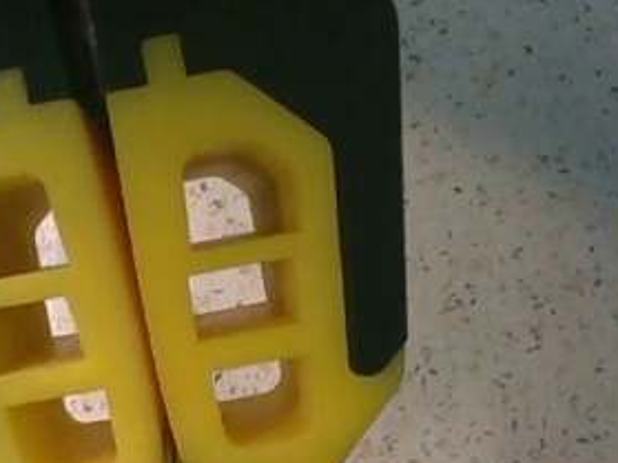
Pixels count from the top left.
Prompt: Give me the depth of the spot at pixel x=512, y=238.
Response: I'd say 10.6 in.

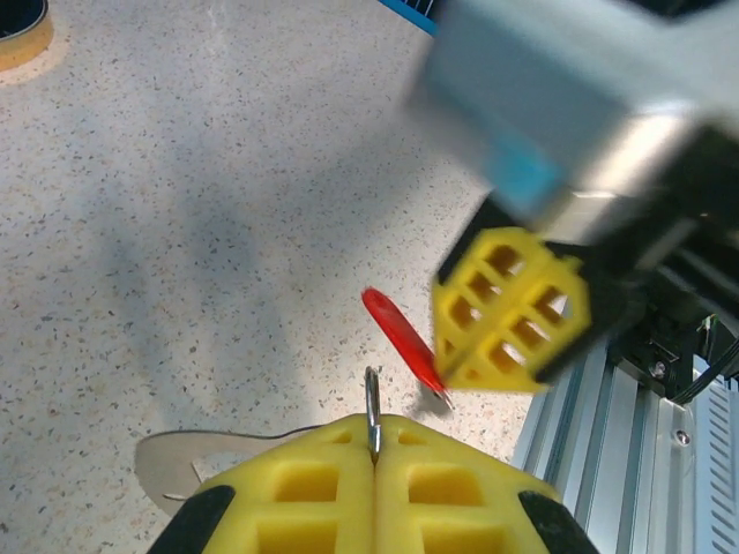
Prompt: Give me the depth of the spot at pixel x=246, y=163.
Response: I'd say 13.7 in.

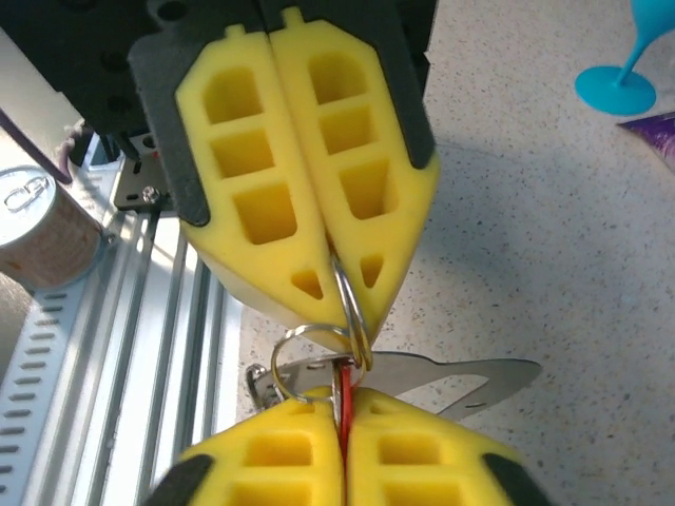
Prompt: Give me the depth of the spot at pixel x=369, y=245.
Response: I'd say 3.1 in.

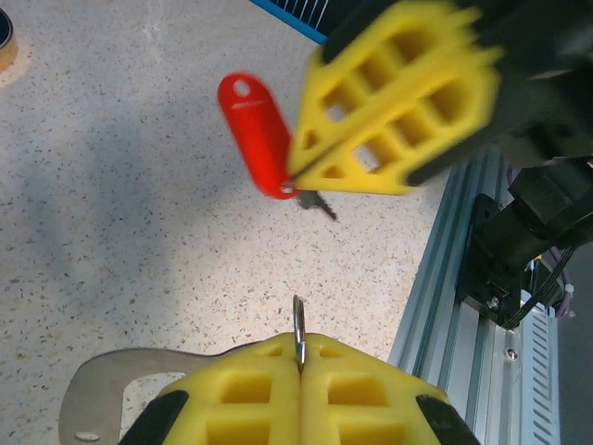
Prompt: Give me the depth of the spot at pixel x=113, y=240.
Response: I'd say 10.9 in.

